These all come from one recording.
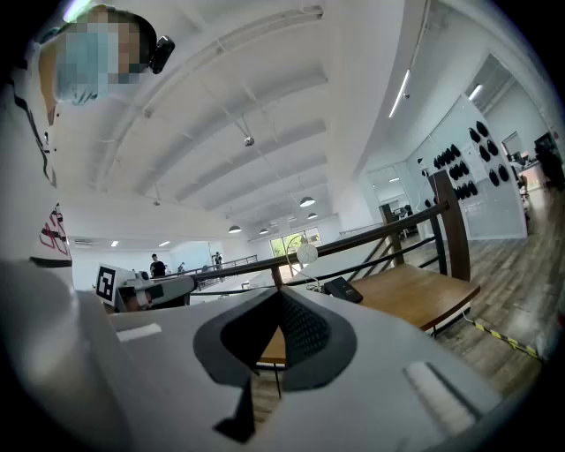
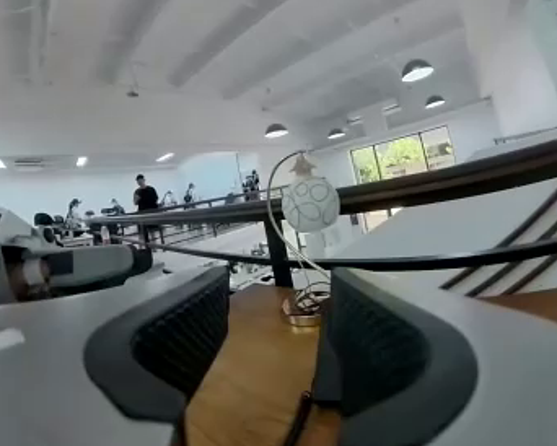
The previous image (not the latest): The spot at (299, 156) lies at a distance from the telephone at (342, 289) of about 4.54 m.
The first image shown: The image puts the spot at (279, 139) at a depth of 3.41 m.
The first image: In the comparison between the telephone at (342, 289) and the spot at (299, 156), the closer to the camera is the telephone at (342, 289).
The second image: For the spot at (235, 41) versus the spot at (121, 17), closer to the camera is the spot at (121, 17).
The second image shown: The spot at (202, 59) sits 3.89 m from the camera.
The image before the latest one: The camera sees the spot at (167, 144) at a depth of 2.28 m.
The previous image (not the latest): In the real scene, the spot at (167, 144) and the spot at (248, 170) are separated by 2.56 m, point to point.
